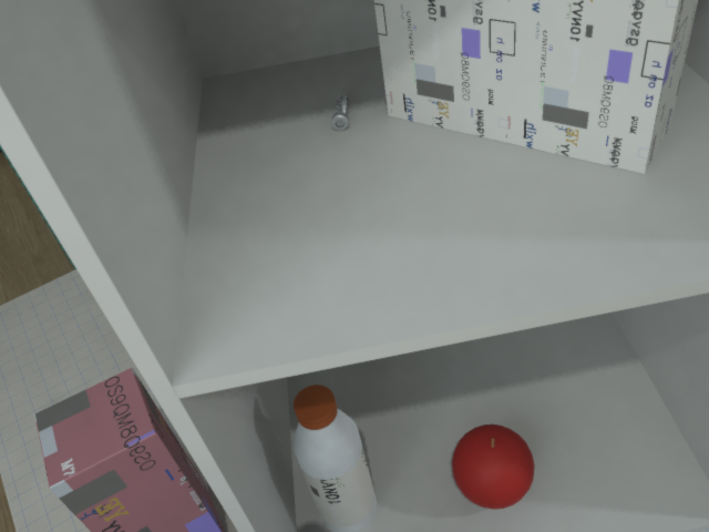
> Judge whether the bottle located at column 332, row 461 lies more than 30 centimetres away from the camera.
yep
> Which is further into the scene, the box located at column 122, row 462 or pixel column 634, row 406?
pixel column 634, row 406
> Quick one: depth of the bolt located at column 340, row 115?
44.8 centimetres
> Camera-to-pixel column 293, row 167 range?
43.2 centimetres
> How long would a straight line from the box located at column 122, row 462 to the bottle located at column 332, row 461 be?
14.6 centimetres
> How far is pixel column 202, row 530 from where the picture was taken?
54.1 centimetres
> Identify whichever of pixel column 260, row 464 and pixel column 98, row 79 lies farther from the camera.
pixel column 260, row 464
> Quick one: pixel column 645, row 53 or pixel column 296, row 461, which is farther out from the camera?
pixel column 296, row 461
